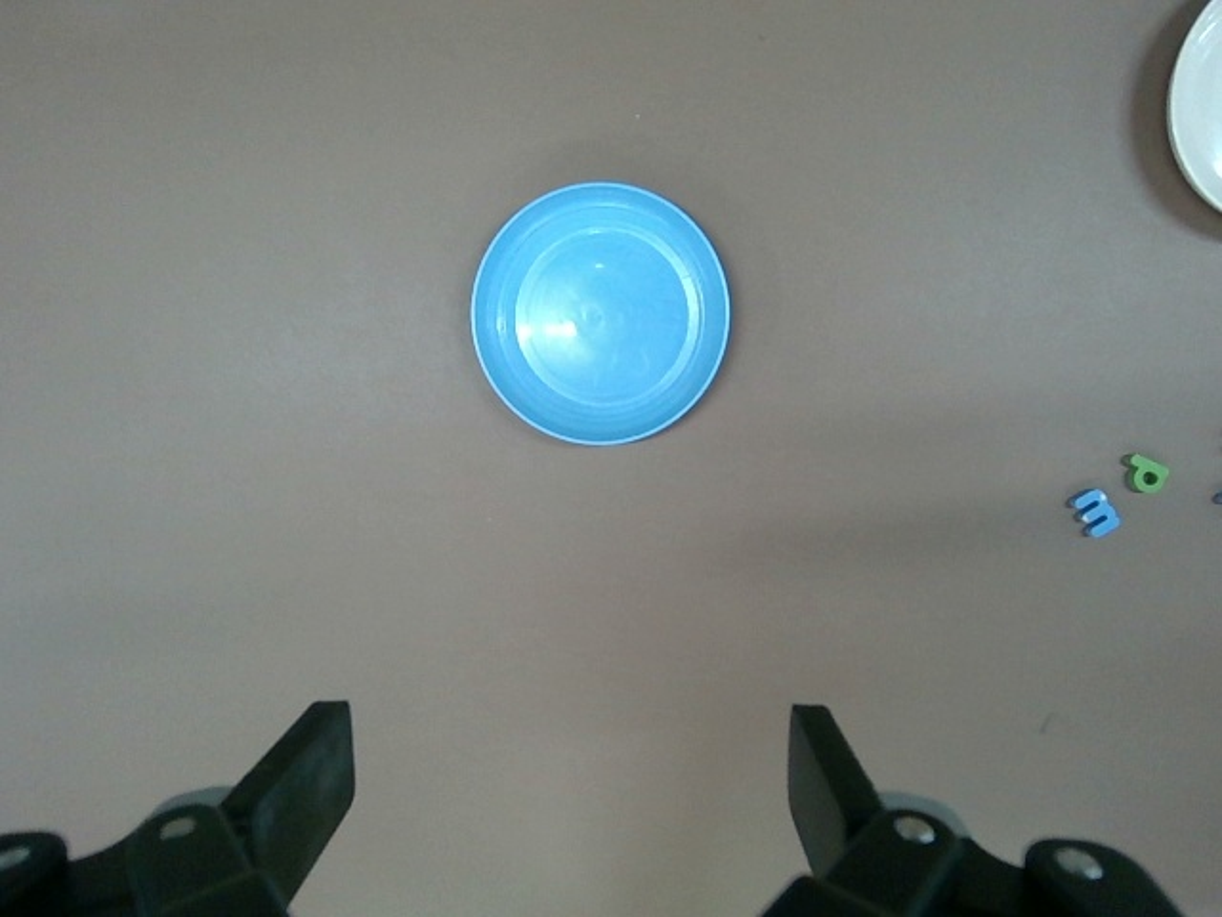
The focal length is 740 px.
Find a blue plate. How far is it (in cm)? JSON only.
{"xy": [600, 300], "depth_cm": 59.0}
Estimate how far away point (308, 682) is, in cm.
64.2
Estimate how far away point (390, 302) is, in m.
0.602
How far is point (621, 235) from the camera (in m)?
0.582
